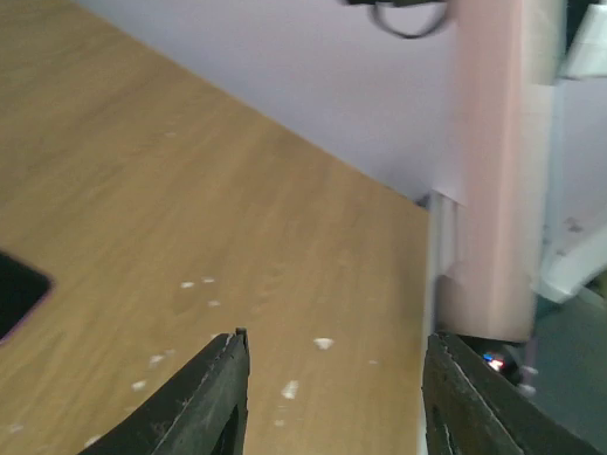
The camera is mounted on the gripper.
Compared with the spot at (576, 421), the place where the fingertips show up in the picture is higher.
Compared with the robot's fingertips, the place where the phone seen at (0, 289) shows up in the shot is higher.
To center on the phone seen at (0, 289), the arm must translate left.
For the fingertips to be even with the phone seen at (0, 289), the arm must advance 21.3 centimetres.
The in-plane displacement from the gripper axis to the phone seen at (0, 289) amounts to 25.5 centimetres left and 14.4 centimetres down.
